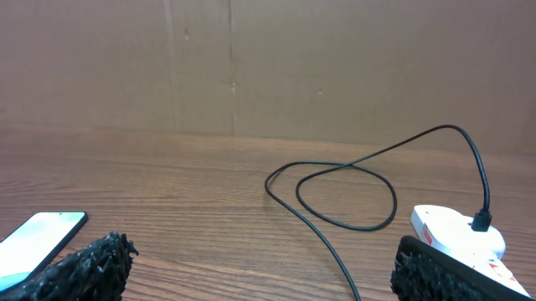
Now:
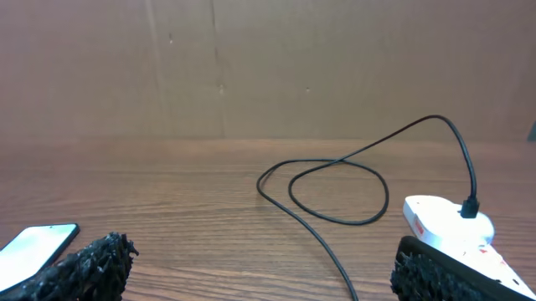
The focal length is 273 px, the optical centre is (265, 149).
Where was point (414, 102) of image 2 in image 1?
[426, 110]
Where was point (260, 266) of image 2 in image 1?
[265, 265]
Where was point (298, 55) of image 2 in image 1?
[312, 57]
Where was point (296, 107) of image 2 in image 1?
[307, 109]
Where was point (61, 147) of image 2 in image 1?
[72, 136]
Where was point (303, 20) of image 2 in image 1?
[320, 22]
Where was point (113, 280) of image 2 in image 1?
on the gripper
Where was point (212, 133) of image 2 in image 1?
[221, 130]
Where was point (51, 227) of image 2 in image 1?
[60, 213]
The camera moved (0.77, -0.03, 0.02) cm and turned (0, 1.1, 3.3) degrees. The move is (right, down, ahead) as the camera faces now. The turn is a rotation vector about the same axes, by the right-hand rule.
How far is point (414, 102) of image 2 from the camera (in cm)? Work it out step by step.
Same point in image 1: (426, 110)
Lens distortion: small
With the camera's turn undone = (426, 110) rotated by (0, -1.1, -3.3) degrees = (417, 101)
Shift in x = 417 - 414 = 3 px, too small to triangulate
Depth by eye ≈ 57.3 cm
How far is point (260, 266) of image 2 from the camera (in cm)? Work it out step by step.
Same point in image 1: (265, 265)
Lens distortion: small
With the camera's turn undone = (265, 265) rotated by (0, -1.1, -3.3) degrees = (266, 265)
Shift in x = 266 - 260 = 6 px, too small to triangulate
Depth by eye ≈ 31.1 cm
